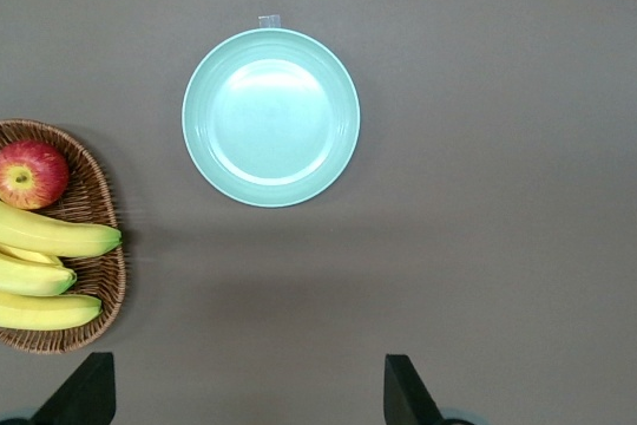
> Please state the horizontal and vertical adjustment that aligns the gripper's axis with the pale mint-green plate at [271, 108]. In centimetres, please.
Shift 0.1 centimetres right and 12.4 centimetres up.
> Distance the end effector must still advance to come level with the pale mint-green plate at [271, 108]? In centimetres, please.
37.2 centimetres from the fingertips.
